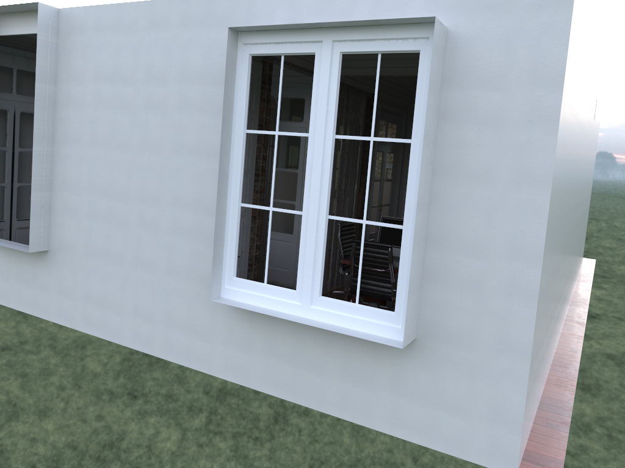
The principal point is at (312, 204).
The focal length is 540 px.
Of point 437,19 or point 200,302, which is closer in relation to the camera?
point 437,19

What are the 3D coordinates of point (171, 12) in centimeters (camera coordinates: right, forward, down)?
(-115, 442, -157)

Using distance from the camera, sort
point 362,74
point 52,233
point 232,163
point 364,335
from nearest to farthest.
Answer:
point 364,335
point 232,163
point 52,233
point 362,74

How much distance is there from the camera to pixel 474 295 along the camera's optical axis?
10.9ft

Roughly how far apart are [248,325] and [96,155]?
84.8 inches

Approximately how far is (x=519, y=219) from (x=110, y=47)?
12.2ft

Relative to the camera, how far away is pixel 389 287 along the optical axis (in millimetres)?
5394

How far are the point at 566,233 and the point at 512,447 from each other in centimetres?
231

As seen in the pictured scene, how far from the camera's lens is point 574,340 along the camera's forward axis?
6.04 m

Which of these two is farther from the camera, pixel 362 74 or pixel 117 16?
pixel 362 74

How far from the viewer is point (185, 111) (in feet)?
14.4

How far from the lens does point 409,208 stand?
339 cm

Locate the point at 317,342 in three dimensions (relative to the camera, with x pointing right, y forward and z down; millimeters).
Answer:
(33, 3881, 999)

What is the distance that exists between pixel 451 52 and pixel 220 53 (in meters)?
1.81

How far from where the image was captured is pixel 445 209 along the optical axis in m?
3.40

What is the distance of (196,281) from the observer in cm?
440

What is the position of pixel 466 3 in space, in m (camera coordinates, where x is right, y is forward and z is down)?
(0.94, 3.30, -1.22)

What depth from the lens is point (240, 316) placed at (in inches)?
165

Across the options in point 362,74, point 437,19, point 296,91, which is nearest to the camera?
point 437,19

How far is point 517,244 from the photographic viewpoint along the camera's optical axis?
321 centimetres

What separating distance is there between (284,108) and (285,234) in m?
1.72

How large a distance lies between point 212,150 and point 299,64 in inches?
80.6

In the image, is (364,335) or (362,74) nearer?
(364,335)
